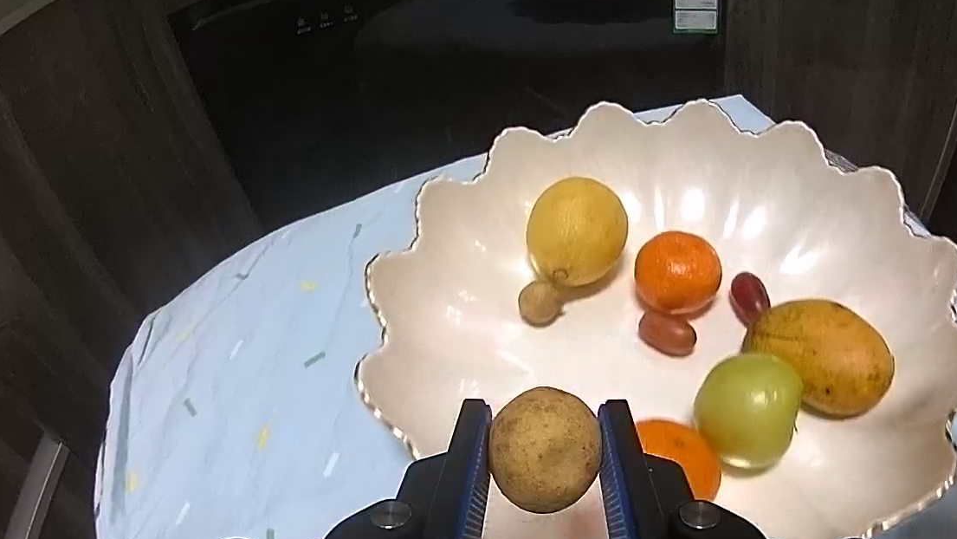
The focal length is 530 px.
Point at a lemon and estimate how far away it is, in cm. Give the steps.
Location: (575, 231)
Edge pixels: (556, 286), (596, 180)
Apparent span = √((596 - 556)² + (286 - 180)²) = 113 px
Physical span ≈ 6.0 cm
Distance = focal length · physical span / apparent span = 530 · 6.0 / 113 = 28.1 cm
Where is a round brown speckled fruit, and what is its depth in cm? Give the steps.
Location: (545, 451)
Edge pixels: (545, 386), (545, 514)
Apparent span = 514 - 386 = 128 px
Physical span ≈ 2.7 cm
Distance = focal length · physical span / apparent span = 530 · 2.7 / 128 = 11.2 cm
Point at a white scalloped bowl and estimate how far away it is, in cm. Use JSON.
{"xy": [836, 185], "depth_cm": 26.6}
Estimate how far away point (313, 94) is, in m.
0.513
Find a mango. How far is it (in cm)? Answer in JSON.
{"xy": [826, 355], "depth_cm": 20.8}
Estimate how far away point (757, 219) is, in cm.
29.9
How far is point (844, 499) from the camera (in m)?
0.177
